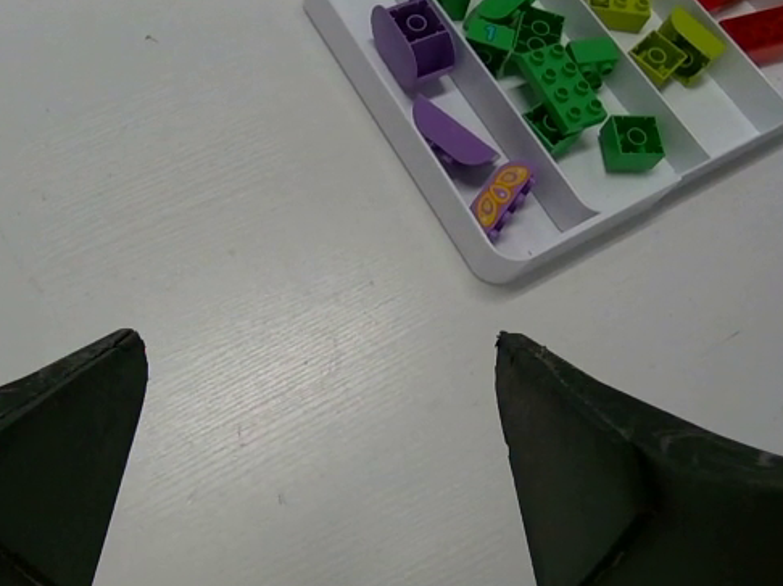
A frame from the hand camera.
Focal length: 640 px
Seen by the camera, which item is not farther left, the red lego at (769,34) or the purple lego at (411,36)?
The red lego

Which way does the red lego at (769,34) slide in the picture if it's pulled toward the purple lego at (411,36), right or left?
Left

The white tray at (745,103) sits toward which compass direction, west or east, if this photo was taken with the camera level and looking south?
West

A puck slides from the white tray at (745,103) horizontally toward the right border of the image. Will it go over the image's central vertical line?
No

